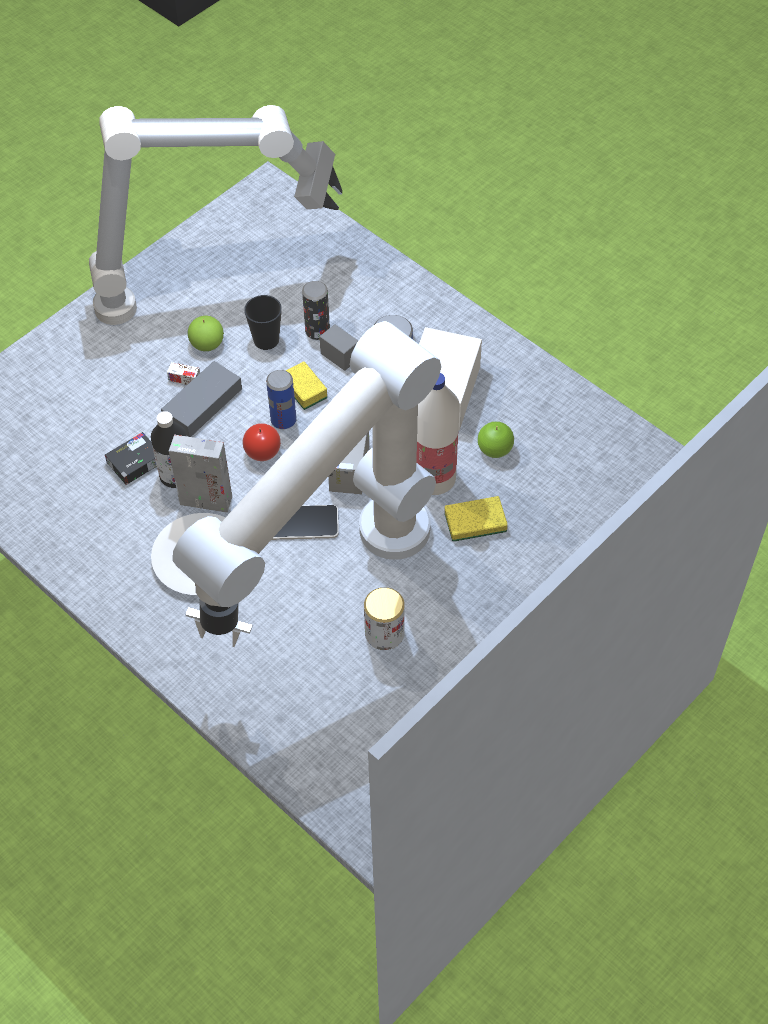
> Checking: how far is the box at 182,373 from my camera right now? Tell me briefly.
Around 10.6 feet.
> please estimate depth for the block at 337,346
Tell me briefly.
10.6 feet or so.
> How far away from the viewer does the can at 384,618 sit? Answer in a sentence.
The can at 384,618 sits about 9.2 feet away.
